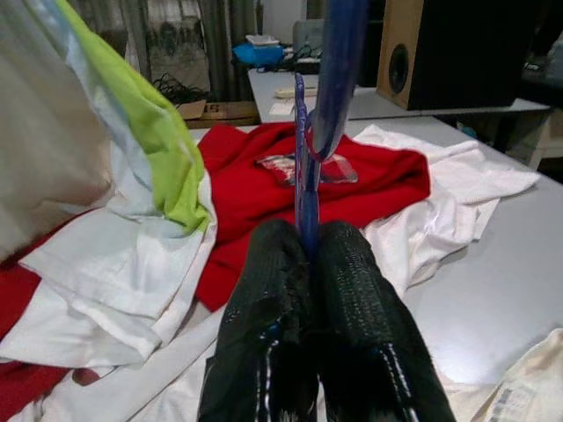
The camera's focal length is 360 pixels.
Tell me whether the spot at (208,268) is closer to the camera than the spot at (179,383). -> Nope
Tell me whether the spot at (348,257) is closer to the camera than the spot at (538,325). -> Yep
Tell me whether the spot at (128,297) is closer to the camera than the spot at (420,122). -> Yep
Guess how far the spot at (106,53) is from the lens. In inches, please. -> Around 10.5 inches
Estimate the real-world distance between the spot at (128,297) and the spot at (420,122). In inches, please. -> Around 27.5 inches
